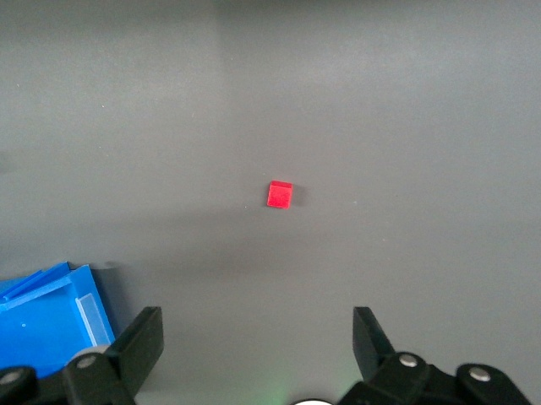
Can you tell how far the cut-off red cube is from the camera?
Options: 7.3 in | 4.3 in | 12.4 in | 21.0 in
21.0 in
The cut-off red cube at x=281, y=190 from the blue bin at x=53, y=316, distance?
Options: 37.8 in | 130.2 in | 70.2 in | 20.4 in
20.4 in
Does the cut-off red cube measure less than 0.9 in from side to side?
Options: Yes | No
No
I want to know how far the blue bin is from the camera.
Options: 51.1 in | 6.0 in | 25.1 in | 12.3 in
25.1 in
